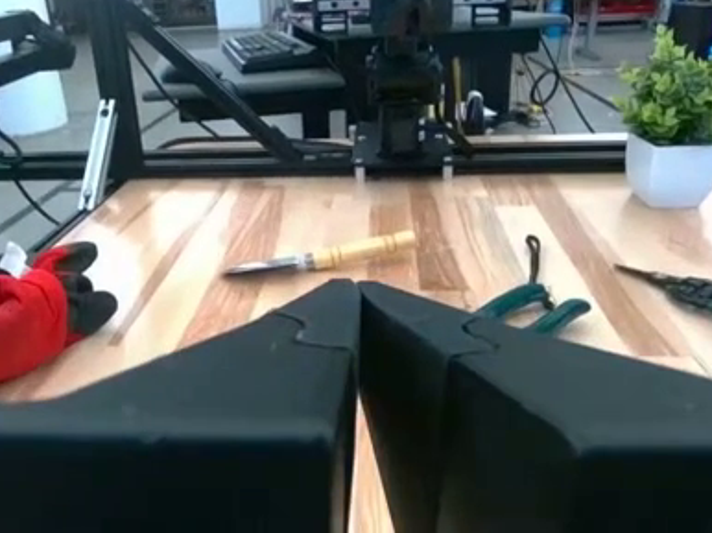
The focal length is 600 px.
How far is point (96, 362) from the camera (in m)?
0.417
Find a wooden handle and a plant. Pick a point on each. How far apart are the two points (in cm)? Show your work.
Wooden handle: at (369, 248), depth ≈ 52.9 cm
Plant: at (677, 106), depth ≈ 56.4 cm
Difference in the image plane ≈ 32.4 cm
Depth difference = 56.4 - 52.9 = 3.5 cm
Straight-line distance = √(difference in the image plane² + depth difference²) = √(32.4² + 3.5²) = 32.6 cm
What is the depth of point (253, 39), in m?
1.359
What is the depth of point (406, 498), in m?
0.078
